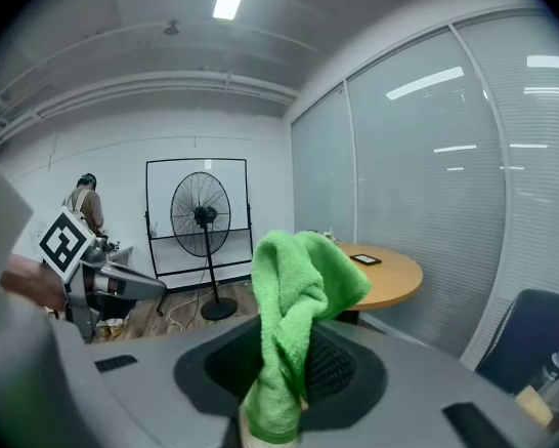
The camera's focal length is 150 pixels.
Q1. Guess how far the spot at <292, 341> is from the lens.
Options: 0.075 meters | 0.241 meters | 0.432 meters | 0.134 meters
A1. 0.075 meters

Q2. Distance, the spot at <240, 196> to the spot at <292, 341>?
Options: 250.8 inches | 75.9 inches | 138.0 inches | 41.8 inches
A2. 75.9 inches

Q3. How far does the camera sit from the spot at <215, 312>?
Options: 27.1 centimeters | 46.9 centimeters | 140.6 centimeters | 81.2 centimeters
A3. 140.6 centimeters

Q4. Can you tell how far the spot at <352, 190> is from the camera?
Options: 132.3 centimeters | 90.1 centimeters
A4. 132.3 centimeters

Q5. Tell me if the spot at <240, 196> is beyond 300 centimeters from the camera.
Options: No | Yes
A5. No

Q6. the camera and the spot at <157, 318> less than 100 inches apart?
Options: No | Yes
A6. Yes

